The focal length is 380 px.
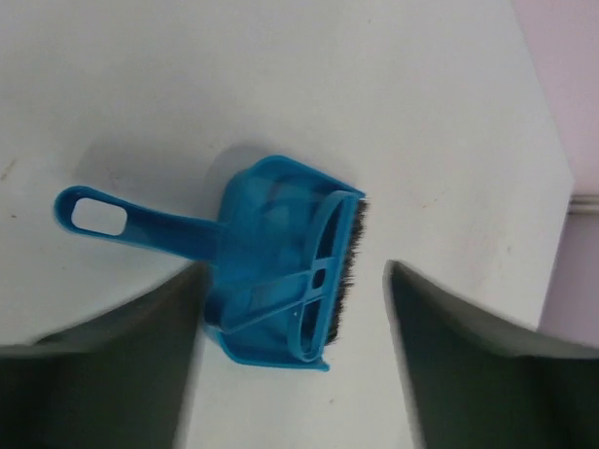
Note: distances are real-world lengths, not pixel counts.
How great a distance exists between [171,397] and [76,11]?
6.53 inches

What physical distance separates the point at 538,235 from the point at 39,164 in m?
0.599

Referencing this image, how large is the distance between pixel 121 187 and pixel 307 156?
119 mm

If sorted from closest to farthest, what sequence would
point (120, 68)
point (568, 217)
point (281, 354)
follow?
point (120, 68), point (281, 354), point (568, 217)

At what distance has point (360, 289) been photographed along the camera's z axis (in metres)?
0.294

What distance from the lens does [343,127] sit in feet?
0.899

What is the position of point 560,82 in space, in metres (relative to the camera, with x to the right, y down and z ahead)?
(0.356, -0.194, 0.517)

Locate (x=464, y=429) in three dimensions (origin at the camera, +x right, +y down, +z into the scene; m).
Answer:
(0.035, 0.044, 0.081)

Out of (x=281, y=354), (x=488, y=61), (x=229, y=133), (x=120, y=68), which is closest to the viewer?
(x=120, y=68)

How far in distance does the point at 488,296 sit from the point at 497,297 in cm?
2.6

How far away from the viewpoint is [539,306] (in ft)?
1.862

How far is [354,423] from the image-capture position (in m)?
0.300

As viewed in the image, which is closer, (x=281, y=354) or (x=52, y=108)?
(x=52, y=108)

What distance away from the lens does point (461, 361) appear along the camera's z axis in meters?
0.082

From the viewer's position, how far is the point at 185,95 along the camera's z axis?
199 mm

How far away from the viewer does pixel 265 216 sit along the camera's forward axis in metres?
0.220

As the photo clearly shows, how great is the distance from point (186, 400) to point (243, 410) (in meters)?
0.124

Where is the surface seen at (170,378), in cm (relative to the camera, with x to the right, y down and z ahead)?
(-3.6, 4.3, 10.7)

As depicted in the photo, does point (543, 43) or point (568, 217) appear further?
point (568, 217)

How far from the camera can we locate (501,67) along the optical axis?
17.47 inches

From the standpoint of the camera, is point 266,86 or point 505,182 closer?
point 266,86

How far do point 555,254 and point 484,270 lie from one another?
0.267 meters

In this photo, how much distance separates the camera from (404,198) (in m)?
0.324
